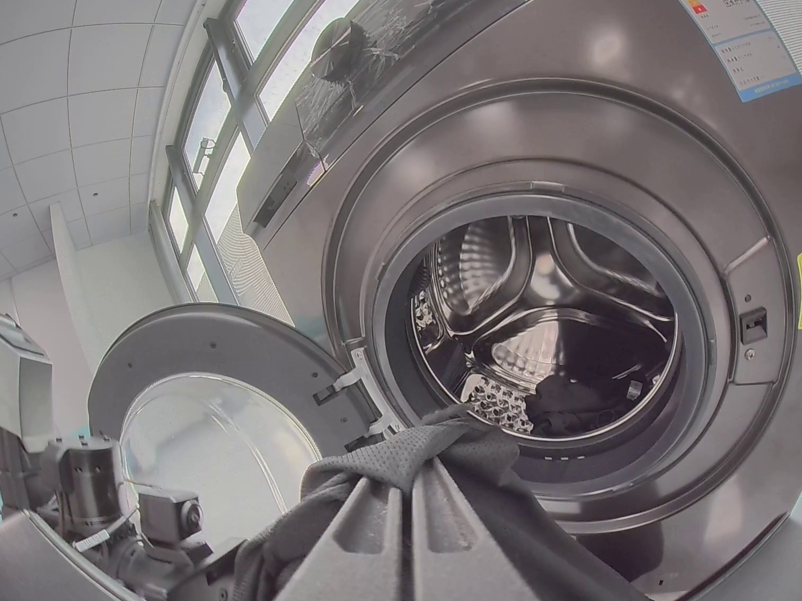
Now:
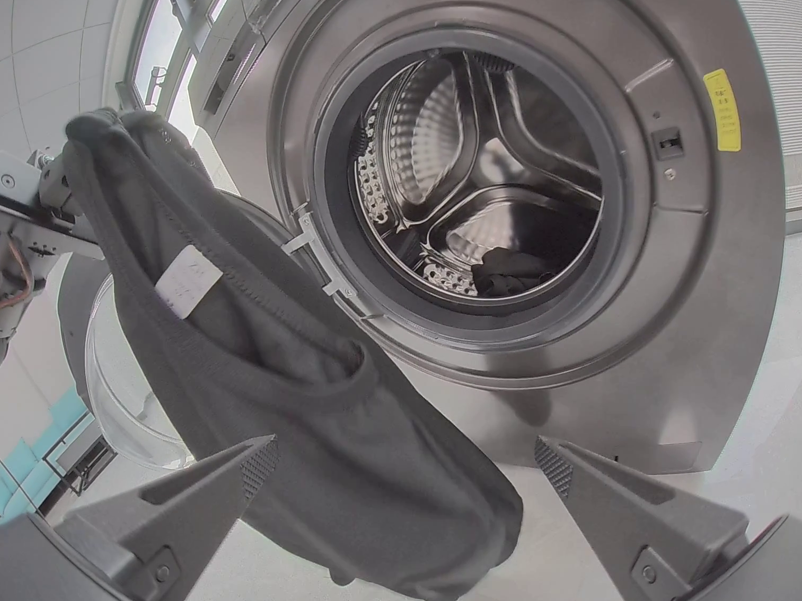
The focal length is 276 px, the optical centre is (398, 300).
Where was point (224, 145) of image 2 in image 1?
[273, 261]
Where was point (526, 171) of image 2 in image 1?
[576, 289]
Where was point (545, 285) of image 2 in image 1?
[607, 428]
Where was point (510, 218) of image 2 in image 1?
[559, 335]
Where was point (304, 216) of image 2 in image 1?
[357, 350]
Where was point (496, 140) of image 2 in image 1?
[548, 256]
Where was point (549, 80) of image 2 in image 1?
[650, 263]
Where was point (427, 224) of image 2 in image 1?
[473, 336]
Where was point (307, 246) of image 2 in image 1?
[359, 382]
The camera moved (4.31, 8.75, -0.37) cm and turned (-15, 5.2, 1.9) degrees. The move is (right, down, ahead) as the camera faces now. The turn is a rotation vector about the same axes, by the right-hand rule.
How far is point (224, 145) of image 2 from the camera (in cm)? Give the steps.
Match in image 1: (273, 261)
Lens distortion: too large to triangulate
Depth by eye ≈ 33.7 cm
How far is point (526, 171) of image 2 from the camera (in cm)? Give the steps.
Match in image 1: (576, 289)
Lens distortion: too large to triangulate
Depth by eye ≈ 42.3 cm
